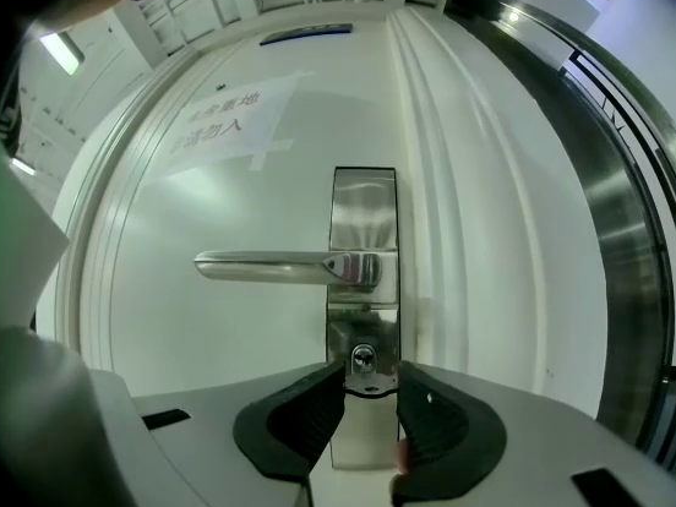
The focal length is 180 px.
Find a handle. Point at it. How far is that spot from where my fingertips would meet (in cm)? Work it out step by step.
Where the fingertips would meet: pixel (352, 361), depth ≈ 10.7 cm
Handle: pixel (292, 267), depth ≈ 11.0 cm
Ahead = object depth − fingertip depth = 11.0 − 10.7 = 0.3 cm
Right of the fingertips ≈ -3.7 cm
Down from the fingertips ≈ -5.7 cm
Total distance = √(ahead² + right² + down²) = √(0.3² + (-3.7)² + (-5.7)²) = 6.8 cm
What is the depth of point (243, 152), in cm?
20.6
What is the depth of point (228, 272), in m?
0.111
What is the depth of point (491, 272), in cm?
13.0
